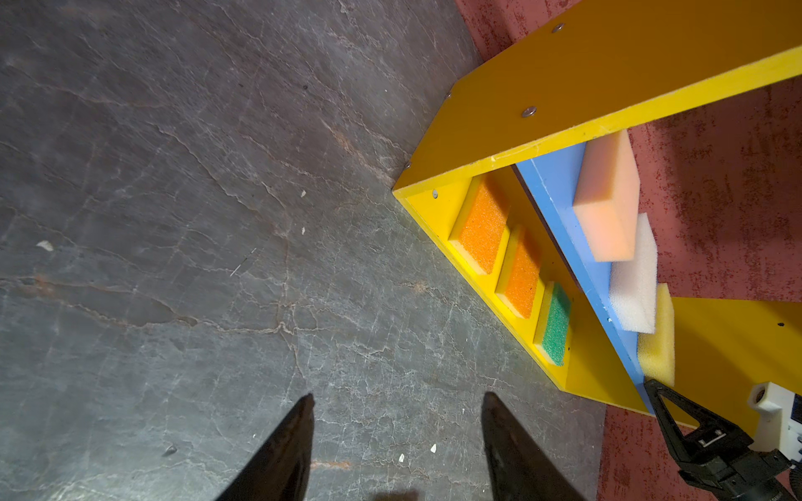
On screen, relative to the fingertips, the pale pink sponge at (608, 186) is higher.
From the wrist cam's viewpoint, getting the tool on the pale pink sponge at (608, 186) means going up.
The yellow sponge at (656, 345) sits 16.7 inches from the gripper's fingertips.
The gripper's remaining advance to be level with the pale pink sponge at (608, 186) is 6.5 inches.
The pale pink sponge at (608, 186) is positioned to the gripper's right.
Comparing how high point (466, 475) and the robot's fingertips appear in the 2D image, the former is lower.
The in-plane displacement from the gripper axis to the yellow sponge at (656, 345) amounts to 13.0 inches right and 6.8 inches down.
